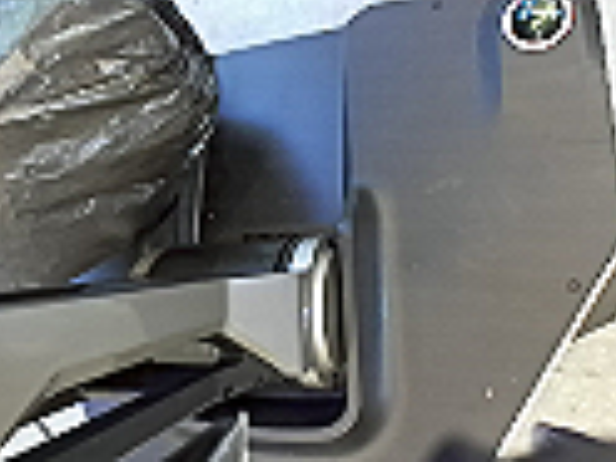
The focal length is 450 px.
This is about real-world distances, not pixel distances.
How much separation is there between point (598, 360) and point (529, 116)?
0.247 meters

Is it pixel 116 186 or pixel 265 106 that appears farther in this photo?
pixel 265 106

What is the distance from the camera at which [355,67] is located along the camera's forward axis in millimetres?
434

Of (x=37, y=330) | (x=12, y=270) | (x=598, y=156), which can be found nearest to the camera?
(x=37, y=330)

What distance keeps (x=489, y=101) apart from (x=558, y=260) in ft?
0.491

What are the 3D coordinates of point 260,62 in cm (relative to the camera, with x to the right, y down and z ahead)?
(-4.9, -17.7, 47.0)

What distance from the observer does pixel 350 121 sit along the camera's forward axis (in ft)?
1.408

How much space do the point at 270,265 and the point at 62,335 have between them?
0.501 ft

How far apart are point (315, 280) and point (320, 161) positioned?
15.2 cm

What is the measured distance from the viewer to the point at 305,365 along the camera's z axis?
0.321 meters

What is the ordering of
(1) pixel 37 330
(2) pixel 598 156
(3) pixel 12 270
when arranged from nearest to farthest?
(1) pixel 37 330 → (3) pixel 12 270 → (2) pixel 598 156

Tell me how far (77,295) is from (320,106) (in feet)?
1.013

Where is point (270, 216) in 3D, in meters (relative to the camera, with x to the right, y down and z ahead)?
(-0.037, -0.015, 0.451)

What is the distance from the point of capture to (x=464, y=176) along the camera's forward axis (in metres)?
0.391

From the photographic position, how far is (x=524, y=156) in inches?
14.85

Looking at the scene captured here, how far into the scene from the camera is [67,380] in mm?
188

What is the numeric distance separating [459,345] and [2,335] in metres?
0.321

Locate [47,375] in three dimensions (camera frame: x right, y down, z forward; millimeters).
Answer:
(-101, 56, 179)

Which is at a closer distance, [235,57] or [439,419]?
[439,419]

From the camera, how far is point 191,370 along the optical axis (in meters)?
0.266

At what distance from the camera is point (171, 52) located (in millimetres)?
358

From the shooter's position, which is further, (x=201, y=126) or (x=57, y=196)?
(x=201, y=126)

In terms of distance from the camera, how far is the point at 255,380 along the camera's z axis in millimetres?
299
